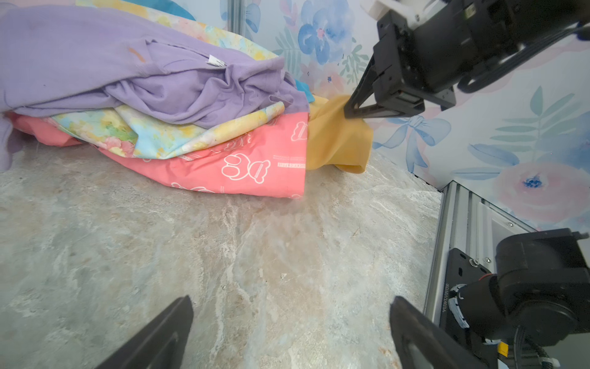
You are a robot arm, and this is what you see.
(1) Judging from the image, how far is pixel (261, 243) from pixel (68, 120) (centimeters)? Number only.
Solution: 26.5
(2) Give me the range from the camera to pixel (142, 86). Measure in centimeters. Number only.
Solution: 24.9
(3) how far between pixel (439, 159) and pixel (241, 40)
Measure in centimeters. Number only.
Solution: 53.4
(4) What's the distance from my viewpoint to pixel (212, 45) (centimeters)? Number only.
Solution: 39.2
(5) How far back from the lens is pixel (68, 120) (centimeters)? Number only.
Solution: 23.7
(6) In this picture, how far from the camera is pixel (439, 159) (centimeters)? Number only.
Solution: 50.3
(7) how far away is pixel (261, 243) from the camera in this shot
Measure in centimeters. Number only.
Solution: 29.3
